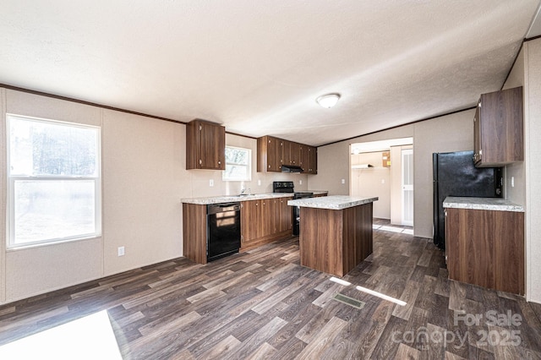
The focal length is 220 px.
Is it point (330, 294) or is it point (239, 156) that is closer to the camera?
point (330, 294)

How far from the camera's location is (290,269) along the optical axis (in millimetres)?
3096

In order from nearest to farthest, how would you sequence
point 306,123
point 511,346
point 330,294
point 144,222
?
1. point 511,346
2. point 330,294
3. point 144,222
4. point 306,123

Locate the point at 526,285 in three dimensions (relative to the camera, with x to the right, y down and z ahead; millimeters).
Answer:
(2562, 1054, 2186)

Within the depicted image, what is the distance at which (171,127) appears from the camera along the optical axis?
362 cm

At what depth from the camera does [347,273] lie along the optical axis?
2.92 meters

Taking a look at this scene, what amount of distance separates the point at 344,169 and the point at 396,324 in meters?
4.55

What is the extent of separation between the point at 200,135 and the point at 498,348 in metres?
4.04

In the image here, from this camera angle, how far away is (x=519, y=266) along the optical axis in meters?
2.29

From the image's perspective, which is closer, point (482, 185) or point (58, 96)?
point (58, 96)

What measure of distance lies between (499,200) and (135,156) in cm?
509

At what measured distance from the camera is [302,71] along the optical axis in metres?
2.32

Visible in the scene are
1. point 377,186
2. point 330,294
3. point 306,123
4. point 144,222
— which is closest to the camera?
point 330,294

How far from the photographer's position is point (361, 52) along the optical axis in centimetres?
208

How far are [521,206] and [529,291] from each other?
836 millimetres

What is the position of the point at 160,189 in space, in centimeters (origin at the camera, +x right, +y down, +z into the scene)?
(-176, 15, 347)

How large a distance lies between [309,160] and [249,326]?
5038 millimetres

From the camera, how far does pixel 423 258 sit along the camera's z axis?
11.4 feet

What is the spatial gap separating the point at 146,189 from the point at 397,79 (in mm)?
3800

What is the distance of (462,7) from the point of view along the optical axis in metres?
1.62

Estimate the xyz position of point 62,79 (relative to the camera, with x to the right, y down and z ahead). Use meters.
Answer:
(-2.11, -1.02, 2.21)

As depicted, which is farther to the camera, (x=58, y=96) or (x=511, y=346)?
(x=58, y=96)

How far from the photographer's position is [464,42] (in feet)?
6.86
